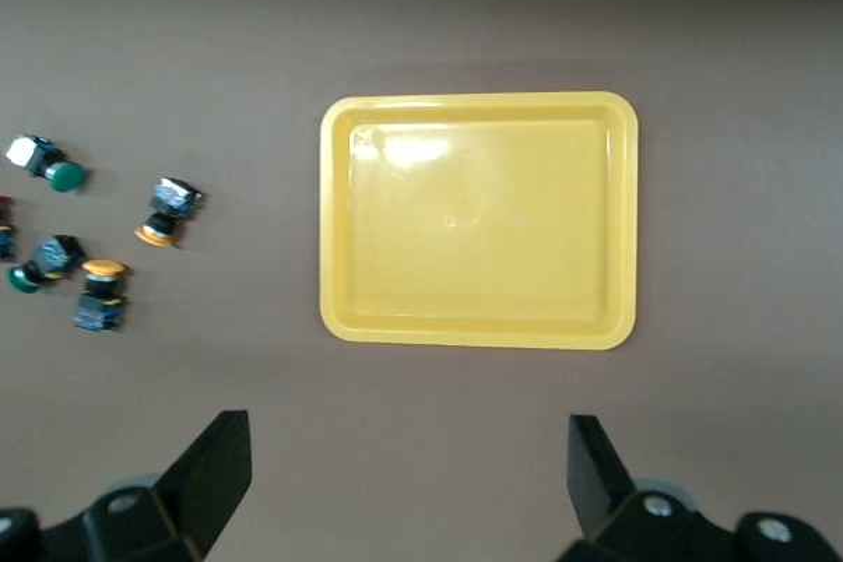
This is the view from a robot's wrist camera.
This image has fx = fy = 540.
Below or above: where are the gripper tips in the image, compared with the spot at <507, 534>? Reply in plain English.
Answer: The gripper tips appear above the spot at <507, 534> in the image.
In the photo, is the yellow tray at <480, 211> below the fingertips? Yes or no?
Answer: No.
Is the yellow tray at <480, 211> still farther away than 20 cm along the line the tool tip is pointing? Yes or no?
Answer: Yes
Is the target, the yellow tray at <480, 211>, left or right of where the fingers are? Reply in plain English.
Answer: In this image, the yellow tray at <480, 211> sits on the gripper's right.
